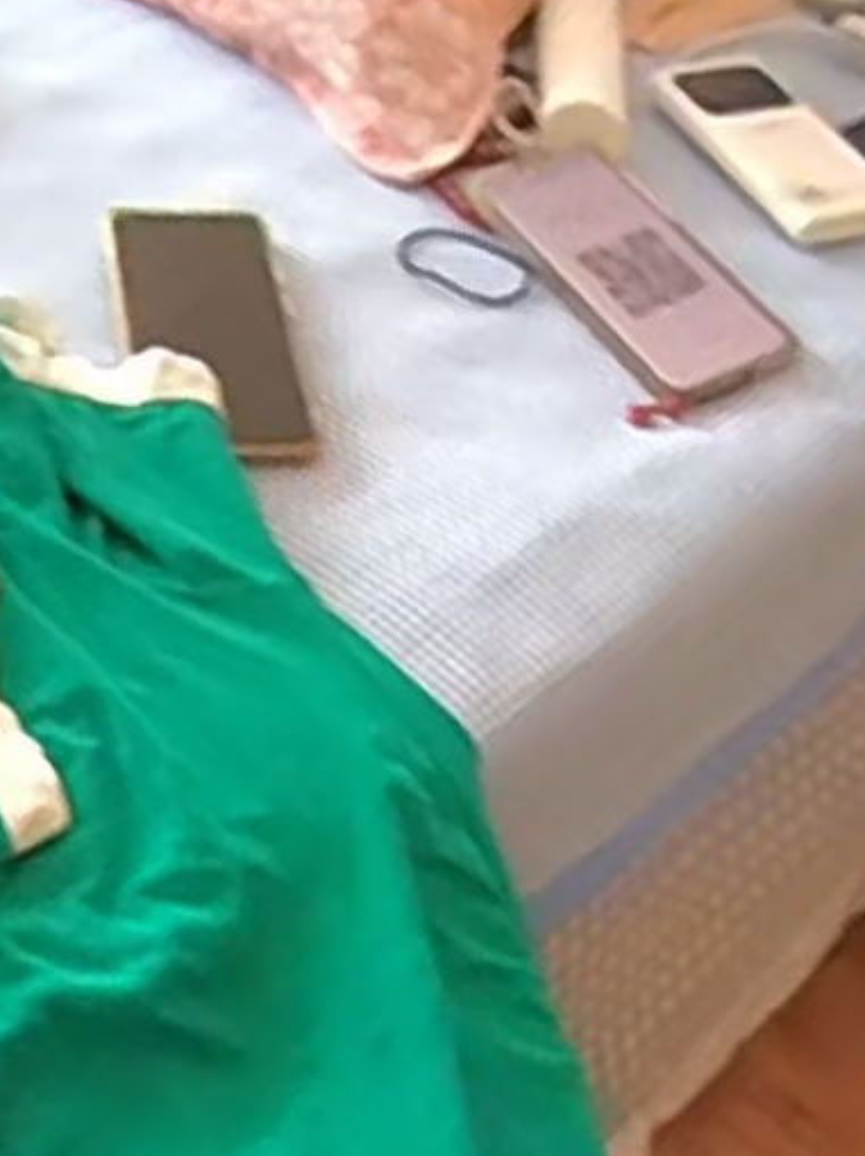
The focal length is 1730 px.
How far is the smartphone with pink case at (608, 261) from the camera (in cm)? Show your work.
Opposite edges: (511, 156), (746, 385)
Physical span ≈ 15.3 cm
Span in pixels = √((746 - 511)² + (385 - 156)²) = 328 px
Depth = focal length × physical span / span in pixels = 1730 × 15.3 / 328 = 80.7 cm
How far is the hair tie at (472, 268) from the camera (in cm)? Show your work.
Opposite edges: (402, 236), (529, 297)
Physical span ≈ 6.6 cm
Span in pixels = √((529 - 402)² + (297 - 236)²) = 141 px
Depth = focal length × physical span / span in pixels = 1730 × 6.6 / 141 = 81.0 cm
